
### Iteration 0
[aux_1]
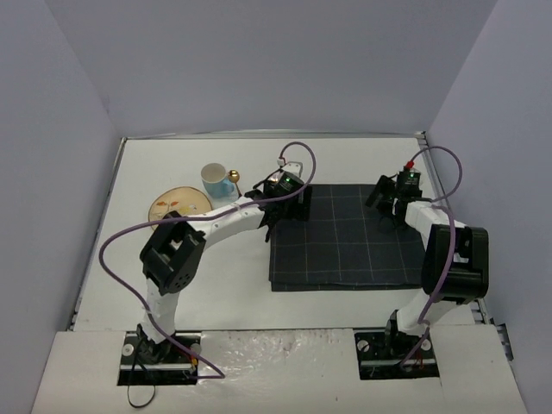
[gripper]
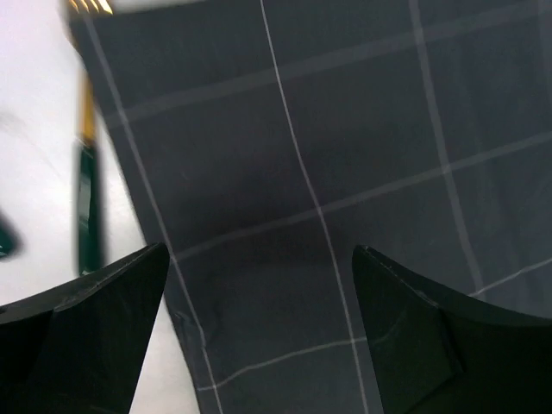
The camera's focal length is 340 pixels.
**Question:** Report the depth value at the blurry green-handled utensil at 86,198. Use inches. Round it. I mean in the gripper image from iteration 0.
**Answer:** 8

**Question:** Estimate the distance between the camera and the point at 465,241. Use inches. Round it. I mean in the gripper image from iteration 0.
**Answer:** 9


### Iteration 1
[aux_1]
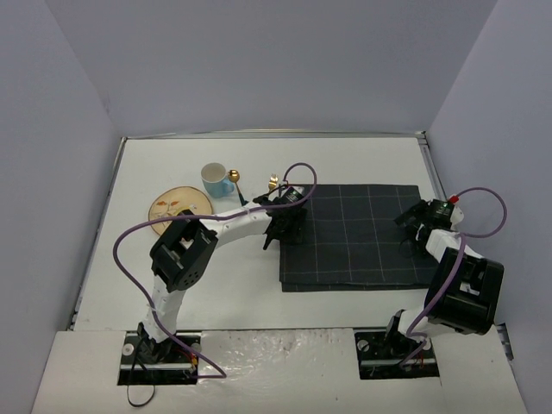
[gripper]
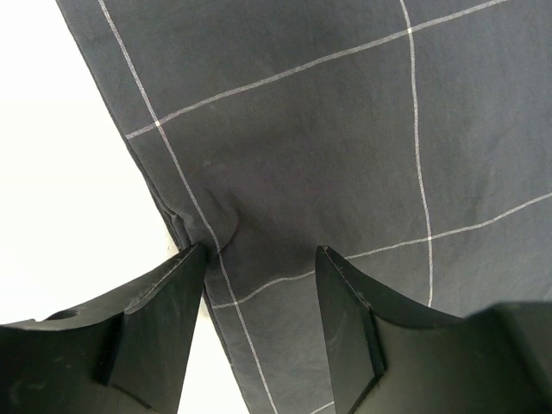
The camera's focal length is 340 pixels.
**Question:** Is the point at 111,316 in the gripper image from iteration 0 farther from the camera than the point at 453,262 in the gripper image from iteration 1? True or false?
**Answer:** False.

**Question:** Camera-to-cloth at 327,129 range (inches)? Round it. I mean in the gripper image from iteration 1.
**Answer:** 5

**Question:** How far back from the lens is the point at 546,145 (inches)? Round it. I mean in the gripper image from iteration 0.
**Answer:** 9

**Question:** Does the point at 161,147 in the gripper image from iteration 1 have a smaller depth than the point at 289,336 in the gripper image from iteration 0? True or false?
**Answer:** True.

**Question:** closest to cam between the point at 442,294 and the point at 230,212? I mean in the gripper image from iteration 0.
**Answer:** point at 442,294

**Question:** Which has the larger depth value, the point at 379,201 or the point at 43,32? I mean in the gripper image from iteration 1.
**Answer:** point at 379,201

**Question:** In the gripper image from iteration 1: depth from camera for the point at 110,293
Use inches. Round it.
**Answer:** 4

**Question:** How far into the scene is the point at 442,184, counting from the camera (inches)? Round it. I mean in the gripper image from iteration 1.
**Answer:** 6

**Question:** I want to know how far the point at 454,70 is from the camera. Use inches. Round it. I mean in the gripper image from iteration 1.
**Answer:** 5

